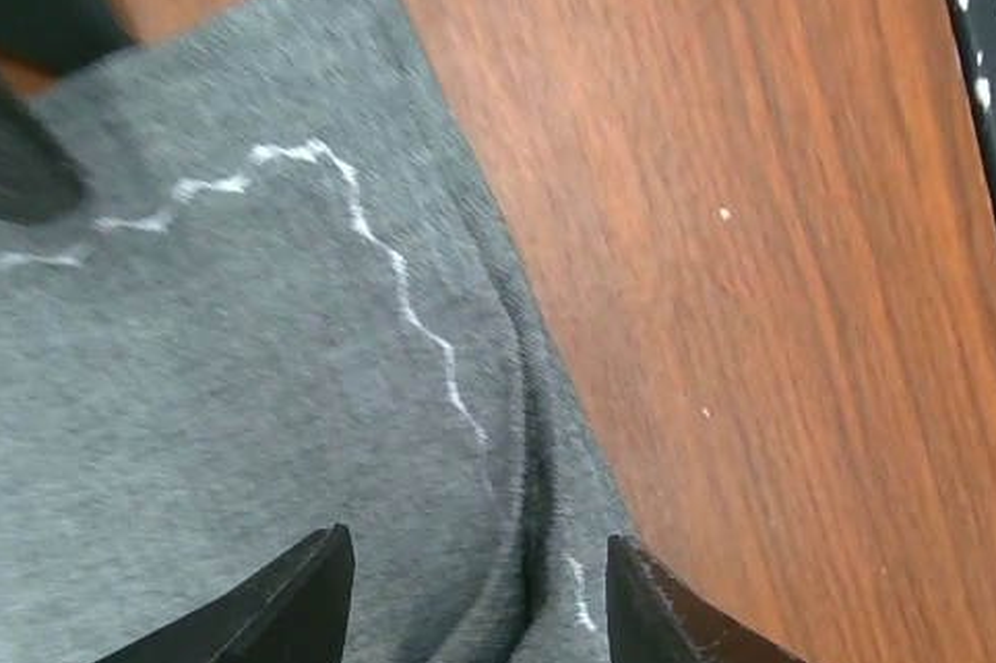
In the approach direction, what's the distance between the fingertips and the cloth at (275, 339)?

5.3 centimeters.

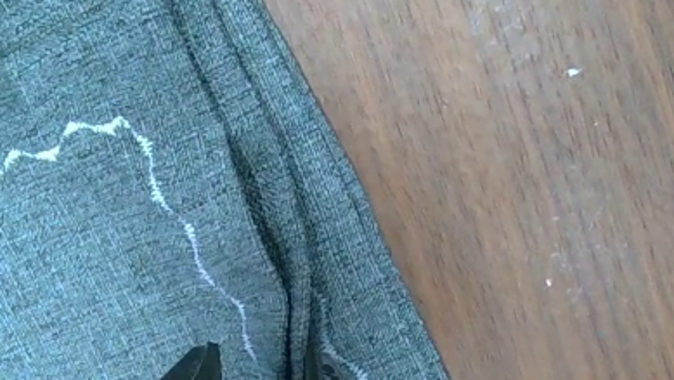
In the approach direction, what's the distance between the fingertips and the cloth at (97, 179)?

4.1 centimeters.

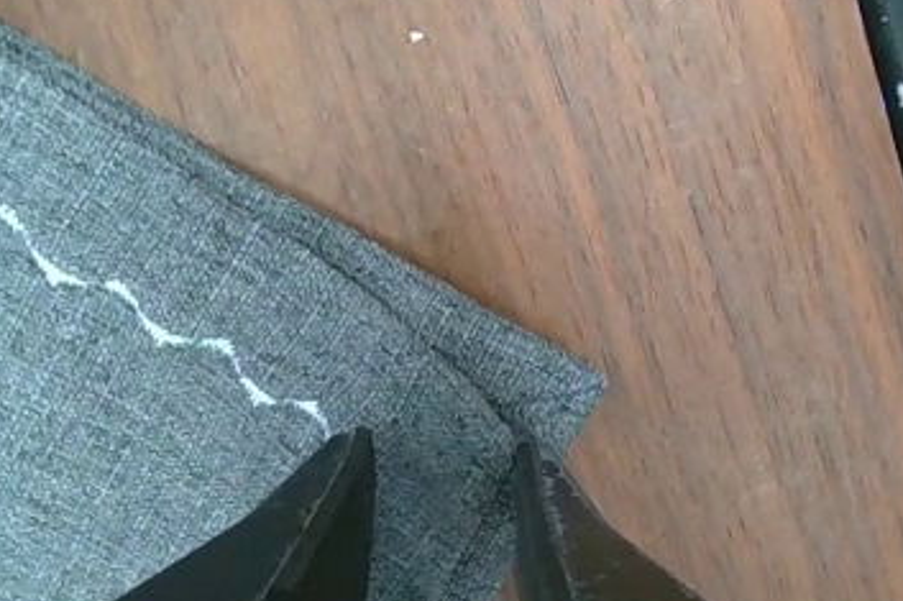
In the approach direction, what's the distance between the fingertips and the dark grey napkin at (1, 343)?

2.5 centimeters.

